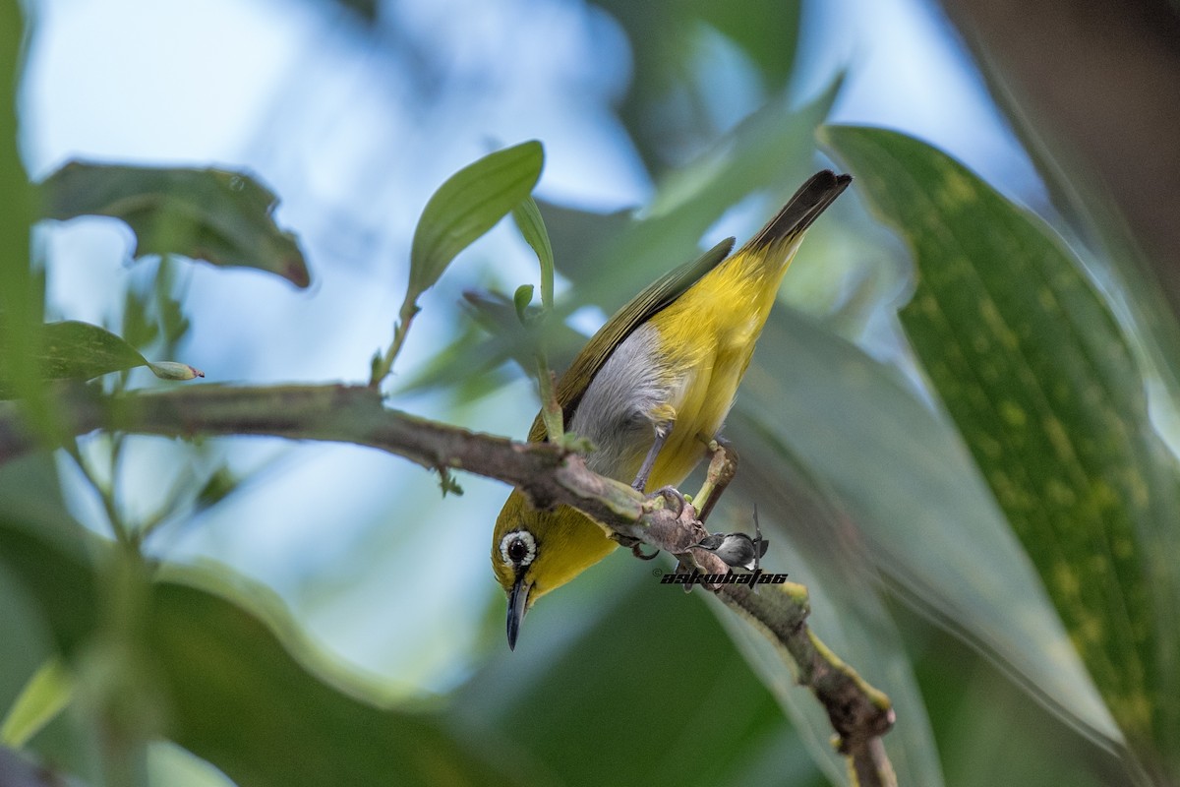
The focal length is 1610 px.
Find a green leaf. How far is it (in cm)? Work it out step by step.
Position in the image: (899, 502)
Endpoints: (757, 346), (1115, 739)
Size in pixels = √((1115 - 757)² + (739 - 346)²) = 532 px
Physical size ≈ 11.6 cm
Distance from the camera = focal length · physical size / size in pixels = 1610 · 11.6 / 532 = 35.1 cm
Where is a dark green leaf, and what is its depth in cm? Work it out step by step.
Position in the image: (183, 213)
Endpoints: (48, 178), (301, 252)
Size in pixels = √((301 - 48)² + (252 - 178)²) = 264 px
Physical size ≈ 4.5 cm
Distance from the camera = focal length · physical size / size in pixels = 1610 · 4.5 / 264 = 27.4 cm
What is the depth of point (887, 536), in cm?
34.4
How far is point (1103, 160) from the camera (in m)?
0.348
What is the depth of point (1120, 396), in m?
0.316
